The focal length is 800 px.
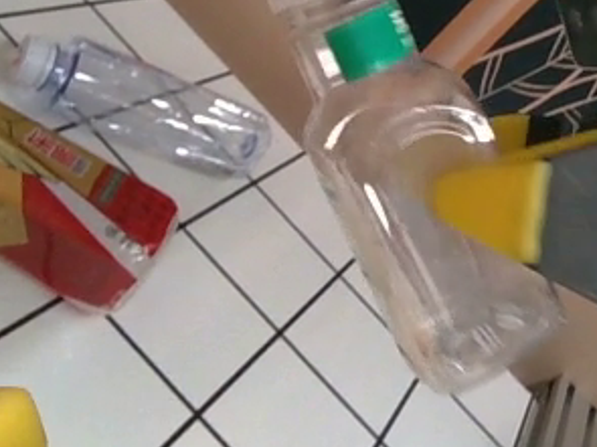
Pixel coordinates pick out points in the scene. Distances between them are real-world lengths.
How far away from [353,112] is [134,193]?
230 mm

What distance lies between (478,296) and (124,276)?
233 millimetres

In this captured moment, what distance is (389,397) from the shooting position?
0.595 meters

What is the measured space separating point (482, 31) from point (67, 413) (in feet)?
1.509

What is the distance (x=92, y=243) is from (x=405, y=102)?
0.233m

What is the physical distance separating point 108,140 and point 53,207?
0.157 m

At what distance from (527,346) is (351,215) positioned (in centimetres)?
7.6

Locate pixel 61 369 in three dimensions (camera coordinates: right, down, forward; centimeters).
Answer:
(-12.1, 7.5, 45.2)

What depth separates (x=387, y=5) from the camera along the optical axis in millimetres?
262

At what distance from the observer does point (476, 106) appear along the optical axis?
10.71 inches

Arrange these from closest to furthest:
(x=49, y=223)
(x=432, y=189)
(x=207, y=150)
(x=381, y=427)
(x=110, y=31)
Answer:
(x=432, y=189), (x=49, y=223), (x=381, y=427), (x=207, y=150), (x=110, y=31)

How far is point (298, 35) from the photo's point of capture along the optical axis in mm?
269

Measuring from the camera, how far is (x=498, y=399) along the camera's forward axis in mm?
679

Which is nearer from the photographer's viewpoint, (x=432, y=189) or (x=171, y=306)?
(x=432, y=189)

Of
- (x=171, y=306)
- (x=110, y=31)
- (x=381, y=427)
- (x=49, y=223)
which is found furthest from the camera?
(x=110, y=31)

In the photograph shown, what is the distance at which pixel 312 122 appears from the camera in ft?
0.891

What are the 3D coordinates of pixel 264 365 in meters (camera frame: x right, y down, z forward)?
(-0.020, 0.091, 0.542)

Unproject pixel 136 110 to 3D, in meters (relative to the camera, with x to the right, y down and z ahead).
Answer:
(-0.112, -0.081, 0.580)

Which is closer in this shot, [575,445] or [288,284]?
[288,284]

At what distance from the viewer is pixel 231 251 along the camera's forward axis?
1.934ft

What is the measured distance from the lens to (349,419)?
556mm

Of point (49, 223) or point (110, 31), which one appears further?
point (110, 31)

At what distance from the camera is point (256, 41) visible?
30.93 inches
